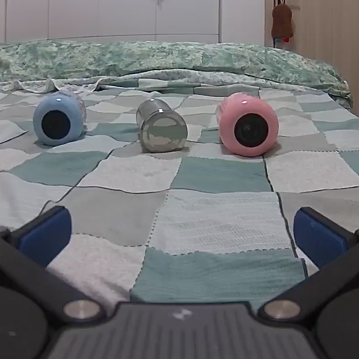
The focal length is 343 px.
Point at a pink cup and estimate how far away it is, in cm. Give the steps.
Location: (247, 129)
Edge pixels: (218, 125), (278, 125)
Size in pixels = 278 − 218 = 60 px
Actual size ≈ 7.7 cm
Depth = focal length × actual size / size in pixels = 343 × 7.7 / 60 = 44.0 cm
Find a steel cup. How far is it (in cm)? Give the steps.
Location: (161, 132)
Edge pixels: (138, 128), (184, 120)
Size in pixels = √((184 − 138)² + (128 − 120)²) = 47 px
Actual size ≈ 6.0 cm
Depth = focal length × actual size / size in pixels = 343 × 6.0 / 47 = 43.8 cm
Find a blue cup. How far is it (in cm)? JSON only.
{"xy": [59, 124], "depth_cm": 47.1}
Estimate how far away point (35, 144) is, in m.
0.472
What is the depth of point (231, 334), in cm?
4.9
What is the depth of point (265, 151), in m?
0.429
